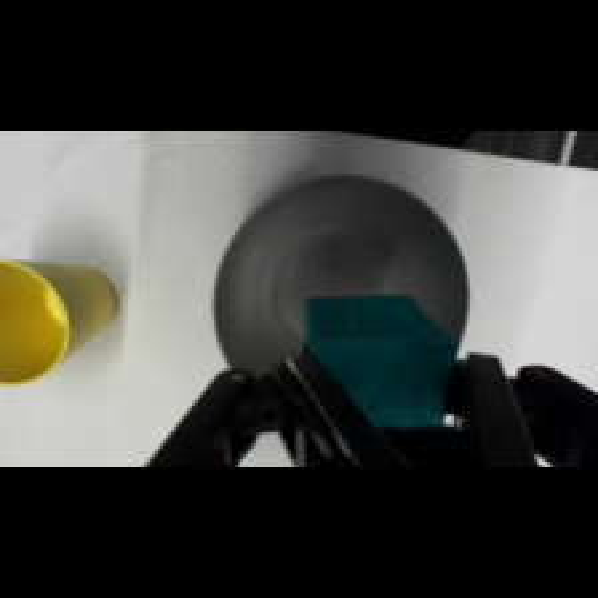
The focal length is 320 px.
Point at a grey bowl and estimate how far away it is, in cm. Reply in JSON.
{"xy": [340, 236], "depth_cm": 26.6}
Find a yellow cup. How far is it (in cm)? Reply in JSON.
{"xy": [49, 313], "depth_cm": 26.6}
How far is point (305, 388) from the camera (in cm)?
9.7
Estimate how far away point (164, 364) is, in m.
0.284
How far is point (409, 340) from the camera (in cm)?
11.7
